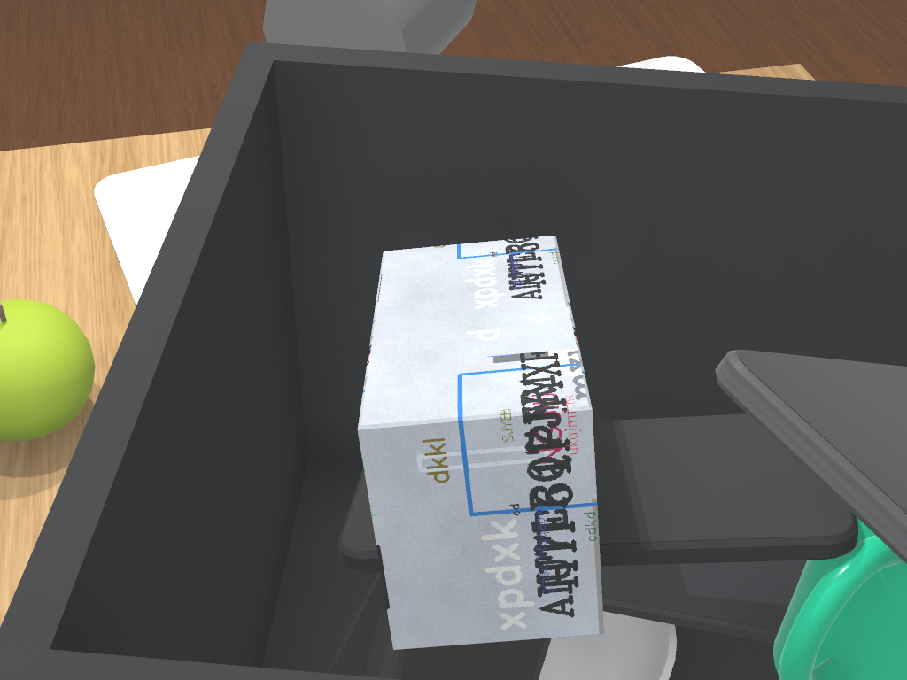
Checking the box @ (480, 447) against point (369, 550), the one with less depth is the box @ (480, 447).
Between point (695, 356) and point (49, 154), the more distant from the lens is point (49, 154).
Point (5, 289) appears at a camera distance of 0.644 m.
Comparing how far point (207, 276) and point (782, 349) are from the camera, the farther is point (782, 349).
